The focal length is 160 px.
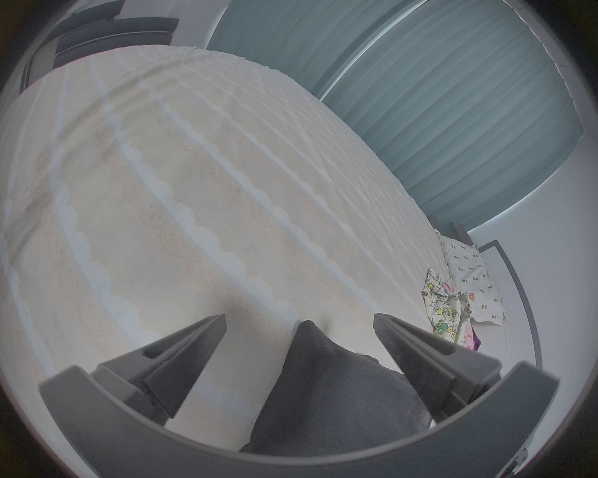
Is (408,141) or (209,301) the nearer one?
(209,301)

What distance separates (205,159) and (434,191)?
5.367ft

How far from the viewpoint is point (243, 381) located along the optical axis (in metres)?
0.083

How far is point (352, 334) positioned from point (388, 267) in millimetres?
162

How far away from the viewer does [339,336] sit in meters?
0.143

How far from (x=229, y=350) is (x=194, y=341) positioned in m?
0.042

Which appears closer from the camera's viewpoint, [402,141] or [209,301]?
[209,301]

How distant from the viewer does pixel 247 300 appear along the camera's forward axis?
0.113m

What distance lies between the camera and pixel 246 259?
128 millimetres

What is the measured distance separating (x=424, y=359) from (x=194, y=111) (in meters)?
0.325

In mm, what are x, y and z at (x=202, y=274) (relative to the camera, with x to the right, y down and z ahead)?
(-68, 25, 103)

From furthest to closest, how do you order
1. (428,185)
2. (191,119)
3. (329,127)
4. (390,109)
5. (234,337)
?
(428,185) > (390,109) > (329,127) > (191,119) > (234,337)

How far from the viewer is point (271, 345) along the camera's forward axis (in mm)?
107

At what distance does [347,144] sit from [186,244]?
1.982 feet

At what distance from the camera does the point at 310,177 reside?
0.246 meters

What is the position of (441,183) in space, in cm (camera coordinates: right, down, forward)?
(121.6, -47.1, 104.7)

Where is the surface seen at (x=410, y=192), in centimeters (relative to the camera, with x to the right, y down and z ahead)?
(98.8, -41.6, 122.3)

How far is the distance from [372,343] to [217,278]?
0.185 m

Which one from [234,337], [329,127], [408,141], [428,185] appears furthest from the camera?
[428,185]

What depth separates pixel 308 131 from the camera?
356 millimetres

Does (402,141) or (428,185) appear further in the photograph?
(428,185)

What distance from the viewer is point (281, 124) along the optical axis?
287mm

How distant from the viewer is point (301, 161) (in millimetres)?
255
